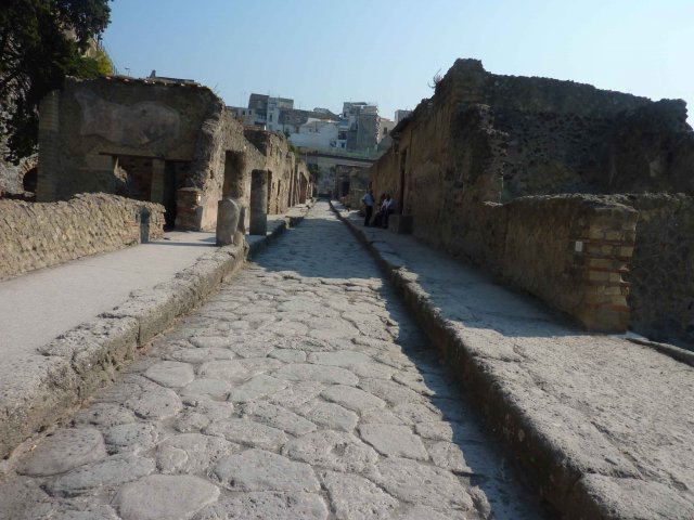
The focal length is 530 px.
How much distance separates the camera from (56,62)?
1335 centimetres

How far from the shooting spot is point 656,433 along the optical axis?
223 centimetres

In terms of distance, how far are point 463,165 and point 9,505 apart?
27.3ft

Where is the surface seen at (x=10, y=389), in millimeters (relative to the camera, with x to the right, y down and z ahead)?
(-1341, 516, 2092)

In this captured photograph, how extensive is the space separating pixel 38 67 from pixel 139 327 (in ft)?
41.7

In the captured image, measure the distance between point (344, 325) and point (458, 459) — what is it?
7.60 feet

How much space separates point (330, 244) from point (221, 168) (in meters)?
3.09

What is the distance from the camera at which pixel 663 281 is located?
560 centimetres

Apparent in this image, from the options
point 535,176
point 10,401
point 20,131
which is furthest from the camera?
point 20,131

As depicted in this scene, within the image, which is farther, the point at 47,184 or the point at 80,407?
the point at 47,184

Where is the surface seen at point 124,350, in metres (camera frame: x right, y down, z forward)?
(-1.34, 0.54, 3.16)

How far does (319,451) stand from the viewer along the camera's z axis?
229 centimetres

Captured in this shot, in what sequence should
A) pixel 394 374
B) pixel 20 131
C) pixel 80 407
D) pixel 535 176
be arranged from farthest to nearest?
pixel 20 131
pixel 535 176
pixel 394 374
pixel 80 407

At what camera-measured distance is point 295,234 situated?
536 inches

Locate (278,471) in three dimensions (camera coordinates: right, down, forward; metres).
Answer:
(-0.28, 0.85, 2.10)

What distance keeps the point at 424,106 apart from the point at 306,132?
64490 mm

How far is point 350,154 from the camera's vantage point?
57.9 m

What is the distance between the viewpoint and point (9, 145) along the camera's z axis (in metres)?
15.5

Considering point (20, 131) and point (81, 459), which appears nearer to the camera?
point (81, 459)

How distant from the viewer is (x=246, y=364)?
11.1 feet

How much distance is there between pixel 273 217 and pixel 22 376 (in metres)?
15.7

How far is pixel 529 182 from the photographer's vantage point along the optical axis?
1127 centimetres

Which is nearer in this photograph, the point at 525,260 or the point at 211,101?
the point at 525,260
